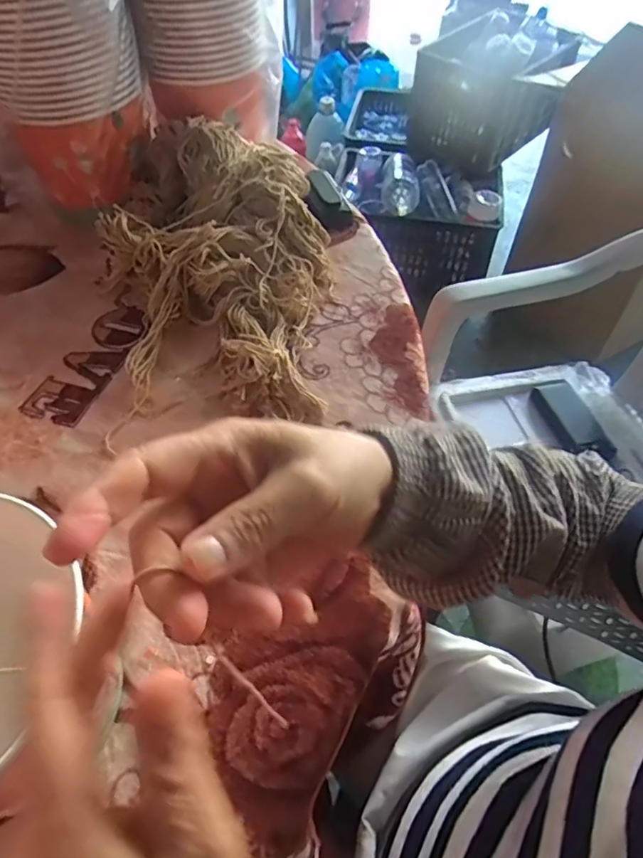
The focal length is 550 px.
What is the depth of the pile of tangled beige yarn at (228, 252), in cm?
56.8
